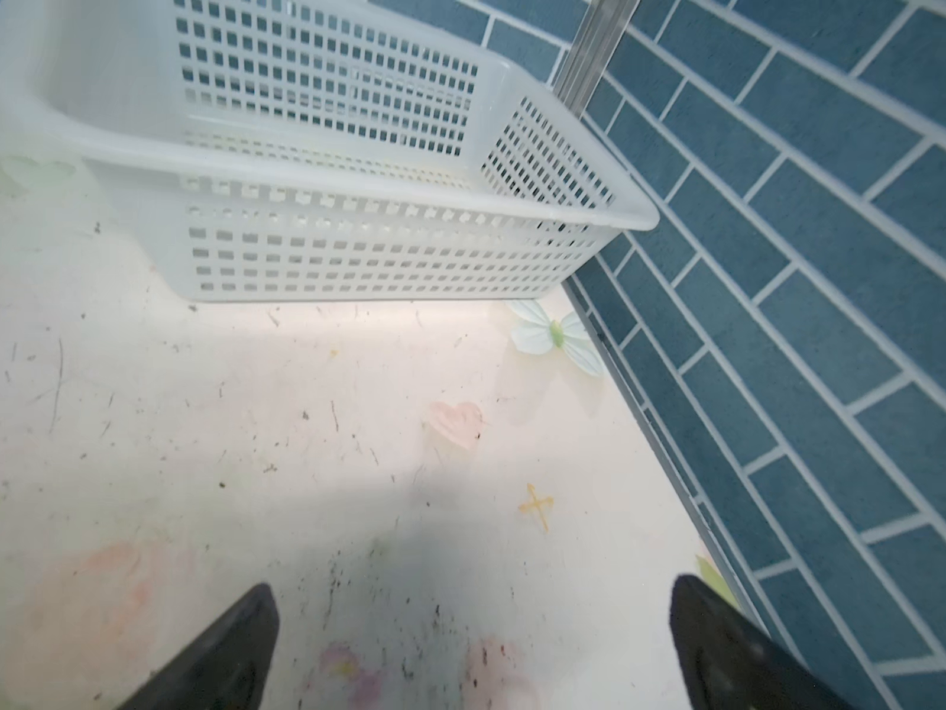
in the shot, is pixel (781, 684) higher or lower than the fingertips In the shot, pixel (781, 684) appears lower than the fingertips.
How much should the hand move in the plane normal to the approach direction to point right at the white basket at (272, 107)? You'd move 16.6cm to the left and 12.3cm up.
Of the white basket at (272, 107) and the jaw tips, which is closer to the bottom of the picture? The jaw tips are nearer the bottom of the picture than the white basket at (272, 107).
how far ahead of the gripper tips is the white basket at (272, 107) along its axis Close to 34.5cm.
